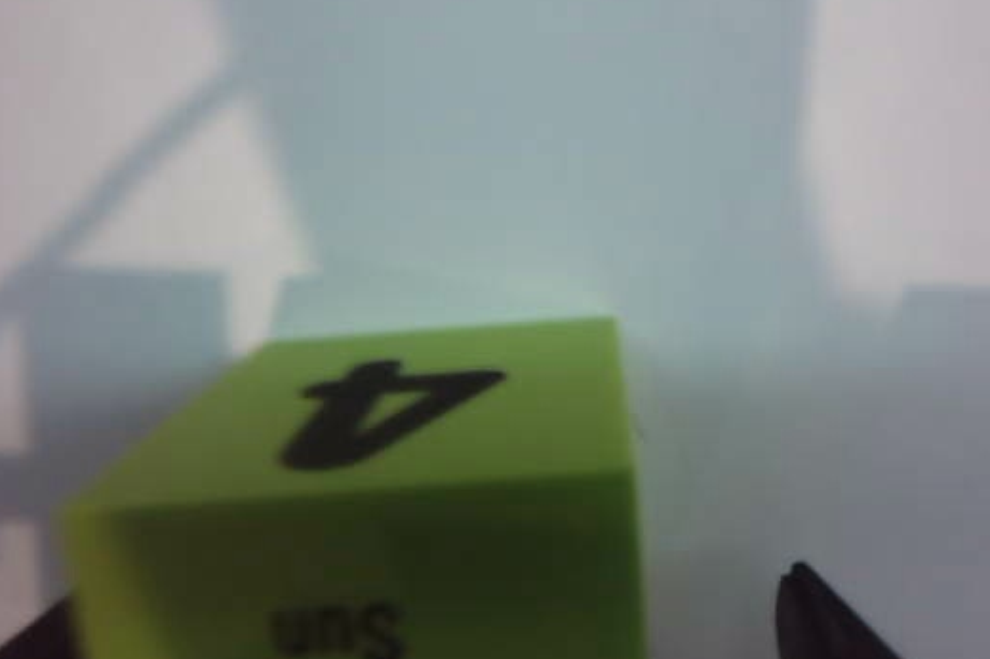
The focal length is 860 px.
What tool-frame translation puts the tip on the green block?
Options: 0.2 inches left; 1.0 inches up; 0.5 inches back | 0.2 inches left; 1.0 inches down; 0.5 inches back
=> 0.2 inches left; 1.0 inches up; 0.5 inches back
